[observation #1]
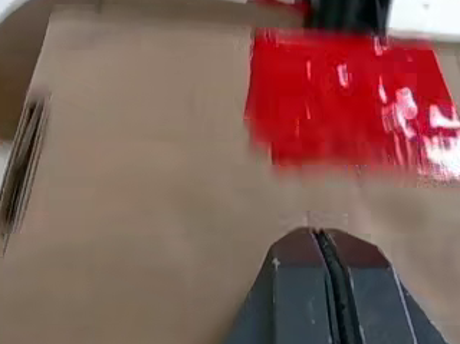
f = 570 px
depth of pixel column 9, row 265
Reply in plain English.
Approximately 10.2cm.
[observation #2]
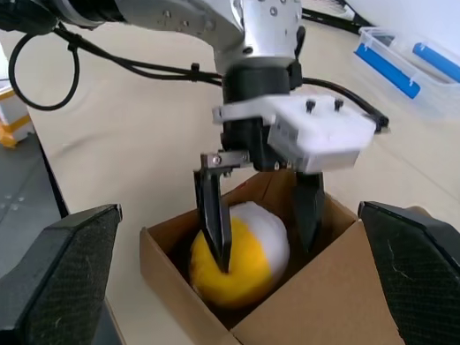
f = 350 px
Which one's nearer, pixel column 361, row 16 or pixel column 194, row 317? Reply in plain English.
Pixel column 194, row 317 sits closer.
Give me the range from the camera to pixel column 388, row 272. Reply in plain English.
Roughly 8.6cm.
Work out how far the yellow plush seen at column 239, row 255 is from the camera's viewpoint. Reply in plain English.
It's about 23.2cm away.
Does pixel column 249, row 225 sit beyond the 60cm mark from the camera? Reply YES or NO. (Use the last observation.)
NO
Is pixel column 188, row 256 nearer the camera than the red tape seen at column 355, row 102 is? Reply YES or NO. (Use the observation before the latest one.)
YES
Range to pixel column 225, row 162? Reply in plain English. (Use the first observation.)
I'd estimate 12.4cm.
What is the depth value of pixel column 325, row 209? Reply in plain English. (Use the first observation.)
It's about 11.8cm away.
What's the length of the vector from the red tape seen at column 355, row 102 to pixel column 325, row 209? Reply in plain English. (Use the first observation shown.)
Looks like 3.3cm.
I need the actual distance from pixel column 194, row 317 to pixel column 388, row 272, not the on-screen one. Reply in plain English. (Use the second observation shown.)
It comes to 15.9cm.
